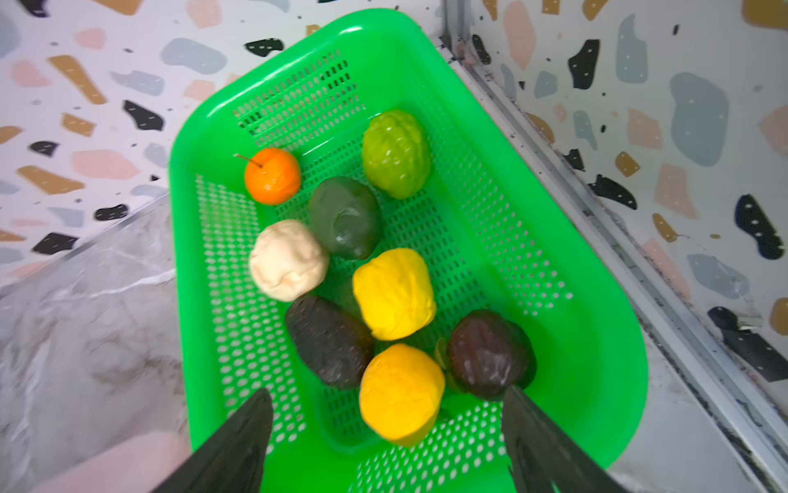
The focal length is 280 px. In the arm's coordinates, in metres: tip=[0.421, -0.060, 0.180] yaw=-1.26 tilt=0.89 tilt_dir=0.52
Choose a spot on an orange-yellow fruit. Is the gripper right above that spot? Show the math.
Orange-yellow fruit: at (400, 410)
Where the gripper would land: (424, 383)
Gap right in the image: about -0.017 m
Gap up in the image: about -0.016 m
Image right, in the arm's axes = (cos(yaw), sin(yaw)) = (cos(-1.26), sin(-1.26)) = (0.306, -0.952)
Image up, in the arm's axes = (-sin(yaw), cos(yaw)) = (0.952, 0.306)
Move = gap right * image right + gap up * image up = -0.017 * (0.306, -0.952) + (-0.016) * (0.952, 0.306) = (-0.020, 0.011) m
Target = tip + move = (0.421, -0.060) + (-0.020, 0.011) = (0.401, -0.049) m
Length of the move = sqrt((-0.020)^2 + 0.011^2) = 0.023 m
Lined up (within 0.02 m)? 0.023 >= 0.02, so no
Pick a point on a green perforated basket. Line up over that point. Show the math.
Green perforated basket: at (576, 299)
Where the gripper would land: (424, 383)
Gap right in the image: about 0.094 m
Gap up in the image: about 0.042 m
Image right, in the arm's axes = (cos(yaw), sin(yaw)) = (cos(-1.26), sin(-1.26)) = (0.306, -0.952)
Image up, in the arm's axes = (-sin(yaw), cos(yaw)) = (0.952, 0.306)
Move = gap right * image right + gap up * image up = 0.094 * (0.306, -0.952) + 0.042 * (0.952, 0.306) = (0.069, -0.077) m
Target = tip + move = (0.421, -0.060) + (0.069, -0.077) = (0.490, -0.137) m
Length of the move = sqrt(0.069^2 + (-0.077)^2) = 0.103 m
Lined up to begin with (within 0.02 m)? 0.103 >= 0.02, so no
